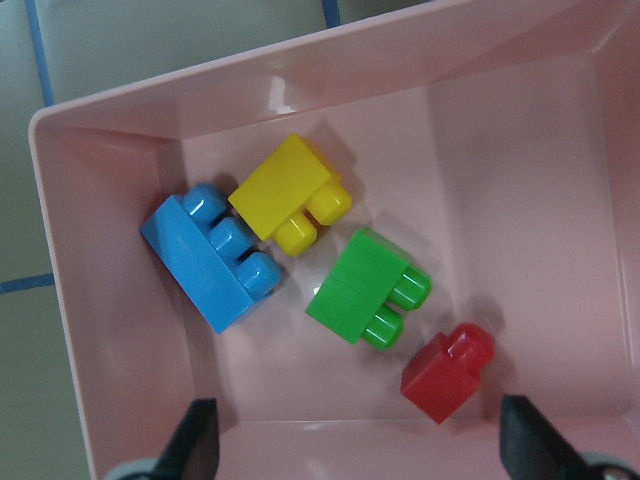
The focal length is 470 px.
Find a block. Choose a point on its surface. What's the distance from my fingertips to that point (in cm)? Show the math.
Where the fingertips would meet: pixel (356, 407), depth ≈ 16.0 cm
Block: pixel (203, 245), depth ≈ 31.7 cm
Forward = object depth - fingertip depth = 31.7 - 16.0 = 15.7 cm
Right of the fingertips ≈ -9.2 cm
Down from the fingertips ≈ -5.4 cm
Total distance = sqrt(forward^2 + right^2 + down^2) = sqrt(15.7^2 + (-9.2)^2 + (-5.4)^2) = 19.0 cm
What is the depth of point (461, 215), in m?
0.297
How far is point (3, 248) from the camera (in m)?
0.415
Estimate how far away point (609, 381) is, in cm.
28.2
